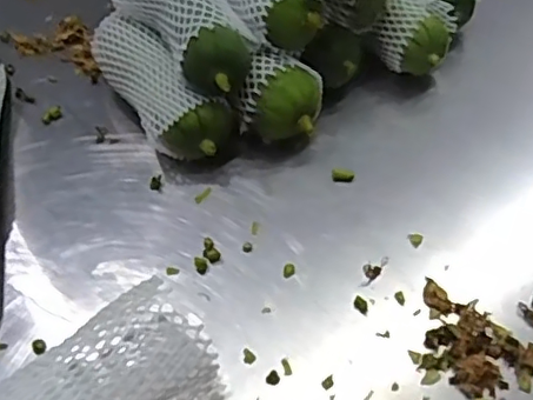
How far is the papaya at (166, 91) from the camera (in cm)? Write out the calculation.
Opposite edges: (95, 28), (221, 150)
Actual span: about 17.8 cm
Apparent span = sqrt((221 - 95)^2 + (150 - 28)^2) = 175 px
Focal length: about 660 px
Distance from the camera = focal length * actual span / apparent span = 660 * 17.8 / 175 = 67.1 cm
